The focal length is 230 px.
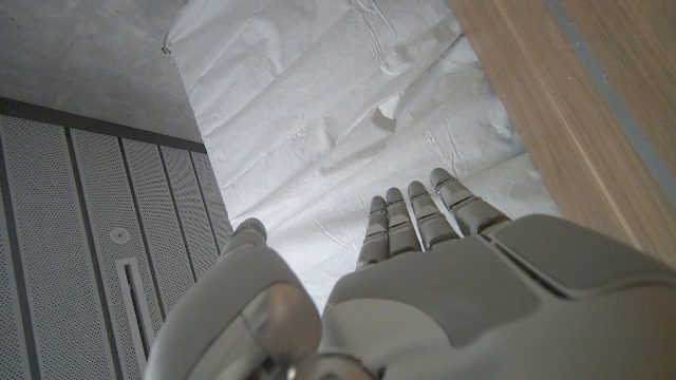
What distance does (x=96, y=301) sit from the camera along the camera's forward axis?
968mm

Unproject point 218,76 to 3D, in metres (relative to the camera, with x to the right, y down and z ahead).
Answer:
(-0.447, -0.425, 0.864)

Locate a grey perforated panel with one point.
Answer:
[53,232]

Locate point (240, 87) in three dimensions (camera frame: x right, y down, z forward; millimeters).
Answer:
(-349, -372, 826)

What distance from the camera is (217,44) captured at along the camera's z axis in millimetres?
863

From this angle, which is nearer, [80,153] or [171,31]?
[171,31]

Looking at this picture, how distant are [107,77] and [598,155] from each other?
1638mm

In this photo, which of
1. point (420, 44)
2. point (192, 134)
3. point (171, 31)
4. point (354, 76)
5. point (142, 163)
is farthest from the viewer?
point (192, 134)

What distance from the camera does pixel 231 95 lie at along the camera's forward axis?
840 mm

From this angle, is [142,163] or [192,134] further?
[192,134]

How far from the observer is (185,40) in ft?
3.047

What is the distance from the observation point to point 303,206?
2.345ft

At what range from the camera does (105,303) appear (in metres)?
0.989

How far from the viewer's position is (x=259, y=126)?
78.7 cm

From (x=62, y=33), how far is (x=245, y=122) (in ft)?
2.472

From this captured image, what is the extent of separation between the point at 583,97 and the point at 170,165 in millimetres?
1802

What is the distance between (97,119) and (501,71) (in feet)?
5.770

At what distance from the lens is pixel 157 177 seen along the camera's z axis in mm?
1377
